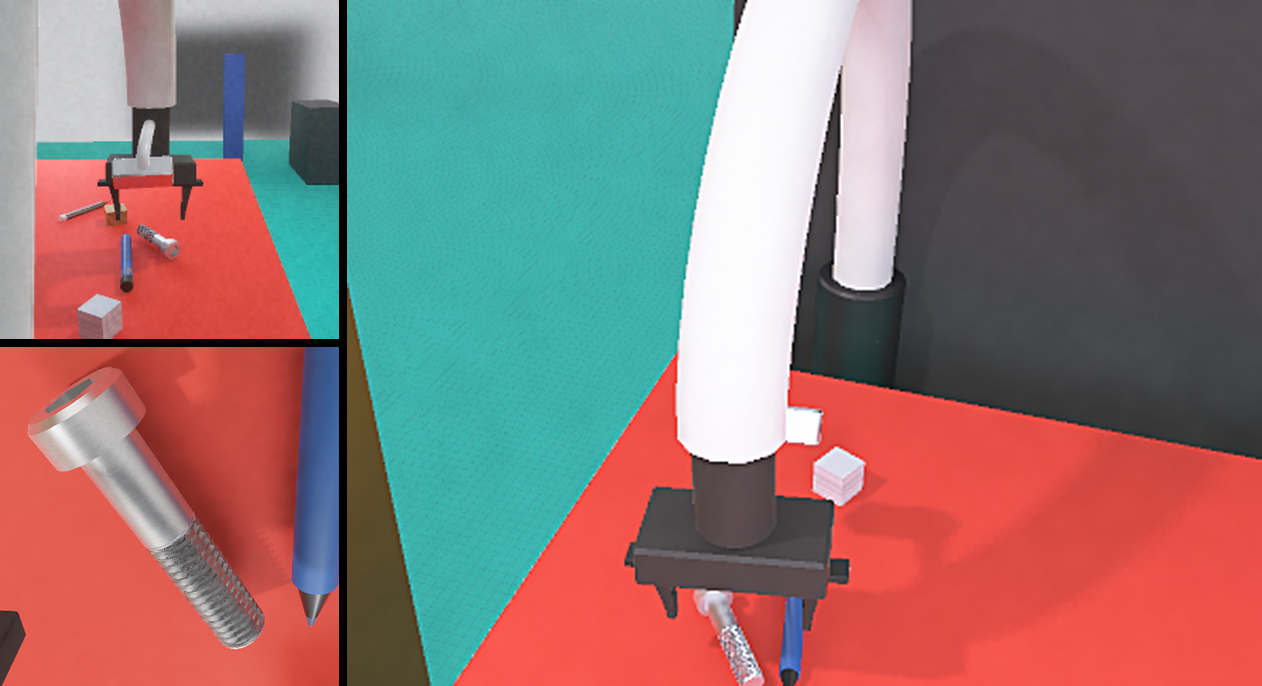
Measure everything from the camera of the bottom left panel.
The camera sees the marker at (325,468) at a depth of 11.0 centimetres.
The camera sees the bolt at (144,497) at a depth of 11.2 centimetres.
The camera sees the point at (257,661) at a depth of 17.1 centimetres.
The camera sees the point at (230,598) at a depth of 13.1 centimetres.
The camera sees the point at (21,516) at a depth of 14.3 centimetres.
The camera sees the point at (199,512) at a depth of 13.6 centimetres.
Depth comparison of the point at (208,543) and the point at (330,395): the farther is the point at (208,543).
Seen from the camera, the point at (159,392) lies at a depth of 11.8 centimetres.
